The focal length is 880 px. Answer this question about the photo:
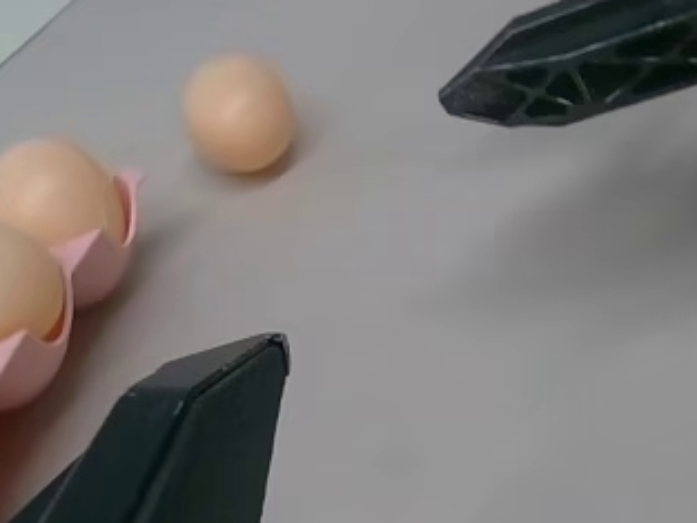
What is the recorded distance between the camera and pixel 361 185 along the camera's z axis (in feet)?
1.006

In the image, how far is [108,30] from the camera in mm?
467

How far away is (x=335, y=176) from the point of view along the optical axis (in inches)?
12.41

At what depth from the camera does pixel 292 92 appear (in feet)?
1.218

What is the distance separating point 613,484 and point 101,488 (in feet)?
0.484

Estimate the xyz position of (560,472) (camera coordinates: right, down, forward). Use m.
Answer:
(0.049, 0.049, 0.196)

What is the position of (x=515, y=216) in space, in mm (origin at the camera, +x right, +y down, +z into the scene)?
(53, -14, 275)

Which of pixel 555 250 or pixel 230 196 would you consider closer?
pixel 555 250

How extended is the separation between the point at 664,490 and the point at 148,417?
0.144 m

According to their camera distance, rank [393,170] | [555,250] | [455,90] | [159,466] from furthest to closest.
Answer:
[393,170]
[555,250]
[455,90]
[159,466]

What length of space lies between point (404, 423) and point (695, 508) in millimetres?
74

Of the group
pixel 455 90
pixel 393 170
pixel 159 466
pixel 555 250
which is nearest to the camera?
pixel 159 466

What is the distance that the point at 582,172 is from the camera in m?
0.287

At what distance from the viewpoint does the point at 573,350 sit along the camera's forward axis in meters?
0.225

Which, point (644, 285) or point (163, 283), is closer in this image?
point (644, 285)

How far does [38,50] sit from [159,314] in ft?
0.790

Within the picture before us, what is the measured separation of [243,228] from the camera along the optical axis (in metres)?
0.302

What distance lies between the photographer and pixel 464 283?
0.836 feet

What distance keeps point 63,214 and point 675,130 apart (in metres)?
0.197

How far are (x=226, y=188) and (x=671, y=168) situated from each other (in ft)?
0.508

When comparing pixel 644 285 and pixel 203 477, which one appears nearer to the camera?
pixel 203 477

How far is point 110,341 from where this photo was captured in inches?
10.71

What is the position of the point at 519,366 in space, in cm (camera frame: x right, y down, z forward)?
(4.5, 2.7, 22.5)
